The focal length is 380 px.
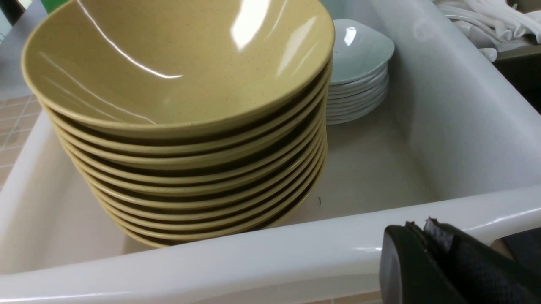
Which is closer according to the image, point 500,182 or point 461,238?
point 461,238

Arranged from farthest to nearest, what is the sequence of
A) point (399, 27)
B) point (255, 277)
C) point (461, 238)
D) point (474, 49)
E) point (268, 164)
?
point (399, 27)
point (474, 49)
point (268, 164)
point (255, 277)
point (461, 238)

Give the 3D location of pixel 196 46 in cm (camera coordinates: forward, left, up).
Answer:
(36.4, 7.1, 10.5)

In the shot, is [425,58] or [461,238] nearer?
[461,238]

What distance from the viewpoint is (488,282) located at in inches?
3.39

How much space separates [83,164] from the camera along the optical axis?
26.4 cm

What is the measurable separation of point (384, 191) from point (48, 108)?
0.333m

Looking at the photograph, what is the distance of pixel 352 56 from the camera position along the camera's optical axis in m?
0.475

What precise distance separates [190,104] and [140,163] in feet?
0.405

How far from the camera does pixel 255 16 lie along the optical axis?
351 millimetres

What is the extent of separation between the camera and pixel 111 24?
330mm

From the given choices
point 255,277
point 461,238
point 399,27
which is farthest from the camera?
point 399,27

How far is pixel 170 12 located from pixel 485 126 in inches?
11.34

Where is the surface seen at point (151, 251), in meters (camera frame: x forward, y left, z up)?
(0.235, 0.074, -0.058)

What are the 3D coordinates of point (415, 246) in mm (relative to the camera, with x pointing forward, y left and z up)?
(100, -37, -24)

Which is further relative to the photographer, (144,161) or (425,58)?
(425,58)

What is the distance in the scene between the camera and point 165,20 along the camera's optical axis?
1.146 feet

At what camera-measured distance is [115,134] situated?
23.1cm

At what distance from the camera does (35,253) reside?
0.292 metres

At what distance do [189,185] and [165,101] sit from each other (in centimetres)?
13.2

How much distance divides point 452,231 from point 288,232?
13.3 cm

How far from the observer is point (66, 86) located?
28.5cm

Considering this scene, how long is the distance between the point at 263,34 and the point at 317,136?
11.4 cm
